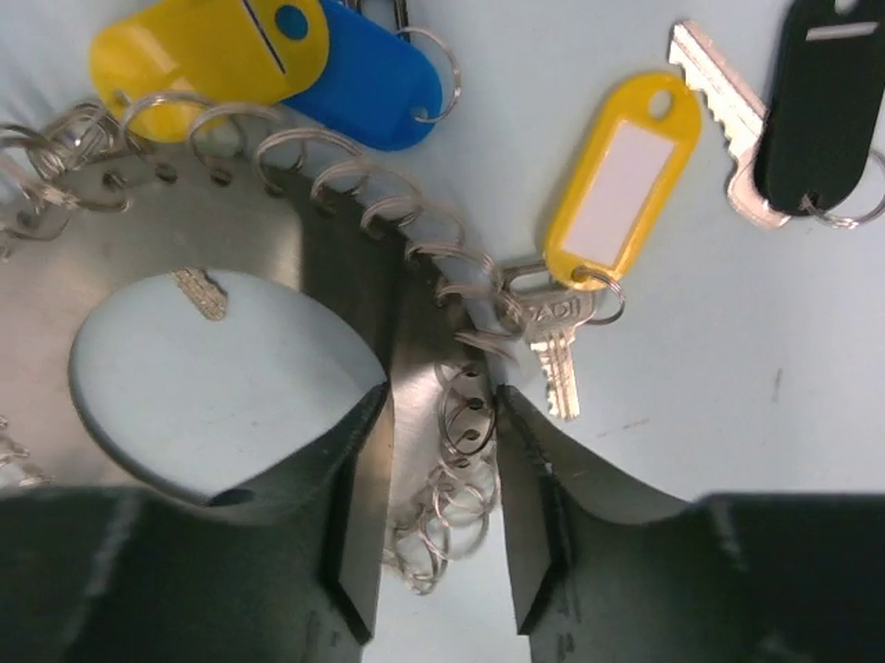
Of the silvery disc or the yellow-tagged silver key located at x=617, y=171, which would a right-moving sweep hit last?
the yellow-tagged silver key
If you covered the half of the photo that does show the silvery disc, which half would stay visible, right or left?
right
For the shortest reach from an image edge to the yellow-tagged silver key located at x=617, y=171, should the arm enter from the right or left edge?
right
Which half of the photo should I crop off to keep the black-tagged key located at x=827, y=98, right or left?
left
